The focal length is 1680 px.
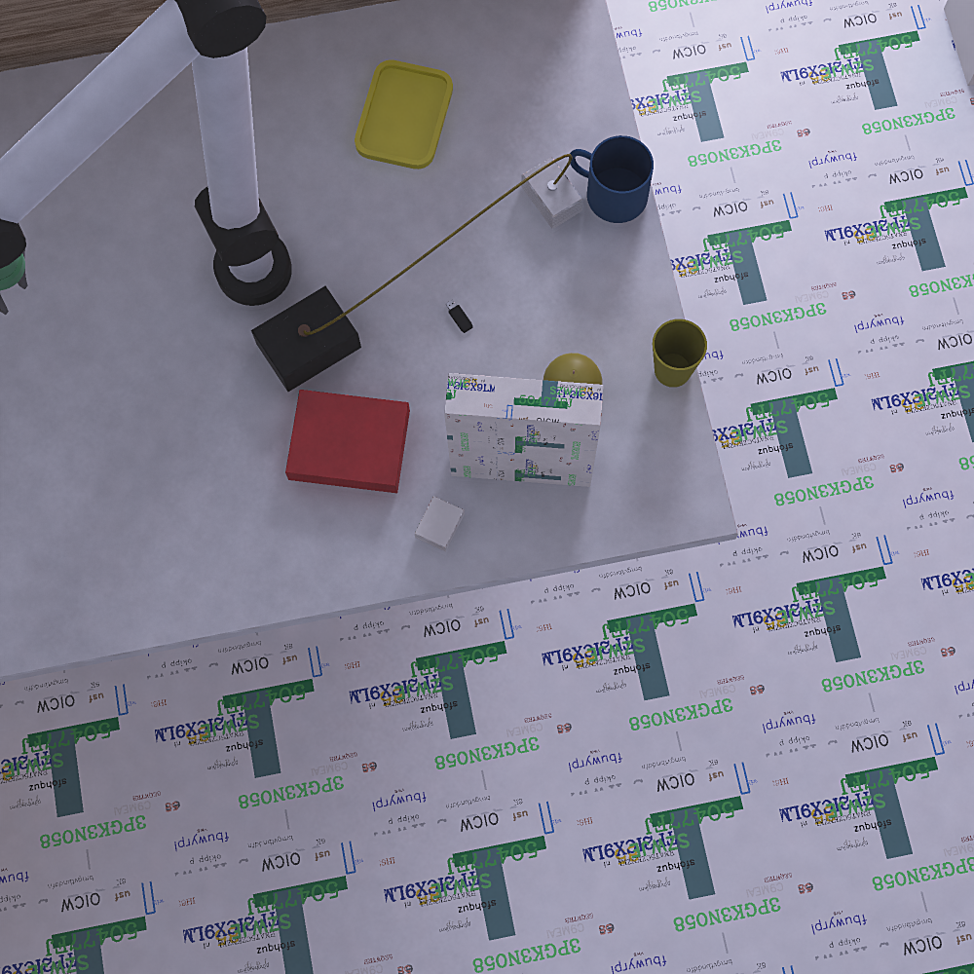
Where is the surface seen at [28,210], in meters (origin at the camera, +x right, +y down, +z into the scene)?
(-0.531, -0.320, 1.949)

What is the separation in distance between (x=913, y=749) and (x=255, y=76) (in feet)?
5.605

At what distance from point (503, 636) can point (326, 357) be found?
0.985 m

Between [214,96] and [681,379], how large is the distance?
2.567 ft

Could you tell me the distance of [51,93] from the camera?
2.564 metres

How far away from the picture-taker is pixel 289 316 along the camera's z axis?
7.850 feet

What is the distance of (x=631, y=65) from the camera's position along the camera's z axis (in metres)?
3.563

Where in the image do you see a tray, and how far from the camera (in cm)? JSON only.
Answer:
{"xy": [403, 114], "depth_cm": 254.3}

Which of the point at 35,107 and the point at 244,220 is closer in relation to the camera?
the point at 244,220

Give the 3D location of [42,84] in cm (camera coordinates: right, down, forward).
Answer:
(-67.9, -61.5, 256.8)

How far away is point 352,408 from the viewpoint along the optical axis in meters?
2.375

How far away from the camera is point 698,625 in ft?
10.574

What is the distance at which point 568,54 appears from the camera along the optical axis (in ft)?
8.438

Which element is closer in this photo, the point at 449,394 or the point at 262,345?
the point at 449,394

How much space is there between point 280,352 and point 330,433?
0.451ft

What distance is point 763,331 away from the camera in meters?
3.391

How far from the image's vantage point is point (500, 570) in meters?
2.346
